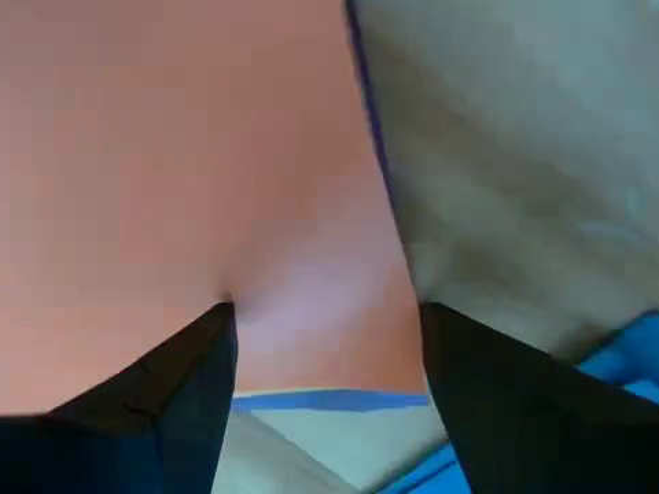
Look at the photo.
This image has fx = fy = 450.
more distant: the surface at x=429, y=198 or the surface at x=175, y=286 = The surface at x=175, y=286.
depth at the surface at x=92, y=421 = 5.1 centimetres.
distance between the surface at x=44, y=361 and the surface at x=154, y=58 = 10.6 centimetres.
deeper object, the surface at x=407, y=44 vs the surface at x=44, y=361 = The surface at x=44, y=361.
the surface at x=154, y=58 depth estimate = 9.9 centimetres.
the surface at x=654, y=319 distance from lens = 10.2 centimetres.
